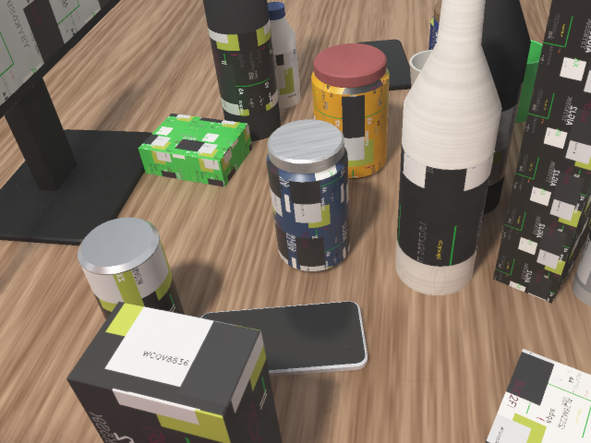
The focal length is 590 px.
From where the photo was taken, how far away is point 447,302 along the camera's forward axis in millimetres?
556

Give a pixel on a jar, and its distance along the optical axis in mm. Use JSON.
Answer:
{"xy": [355, 101], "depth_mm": 632}

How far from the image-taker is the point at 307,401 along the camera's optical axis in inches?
19.22

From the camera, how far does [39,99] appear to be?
67.5 cm

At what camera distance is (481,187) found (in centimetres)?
48.7

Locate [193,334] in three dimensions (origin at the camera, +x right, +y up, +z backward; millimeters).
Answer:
(-61, -68, -351)

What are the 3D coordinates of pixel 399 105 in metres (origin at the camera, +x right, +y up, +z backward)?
(0.146, 0.163, -0.827)

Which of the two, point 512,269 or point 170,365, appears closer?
point 170,365

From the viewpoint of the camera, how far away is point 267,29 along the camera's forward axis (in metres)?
0.710

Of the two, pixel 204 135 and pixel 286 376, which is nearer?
pixel 286 376

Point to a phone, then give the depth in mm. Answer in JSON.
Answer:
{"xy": [306, 336], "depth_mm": 529}

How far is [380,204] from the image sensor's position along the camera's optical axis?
0.670 m

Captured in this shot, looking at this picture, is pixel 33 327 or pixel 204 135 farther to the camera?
pixel 204 135

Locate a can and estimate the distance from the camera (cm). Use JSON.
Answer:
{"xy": [128, 266], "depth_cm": 45.4}

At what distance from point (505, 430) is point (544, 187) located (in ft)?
0.636

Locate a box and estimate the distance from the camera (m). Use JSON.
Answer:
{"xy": [197, 149], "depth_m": 0.712}

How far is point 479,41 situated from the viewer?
42.2 cm

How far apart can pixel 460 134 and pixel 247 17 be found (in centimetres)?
34.3

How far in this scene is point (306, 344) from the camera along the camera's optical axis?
522mm

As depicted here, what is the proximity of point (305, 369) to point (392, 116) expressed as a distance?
16.75 inches

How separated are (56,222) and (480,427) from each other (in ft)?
1.634
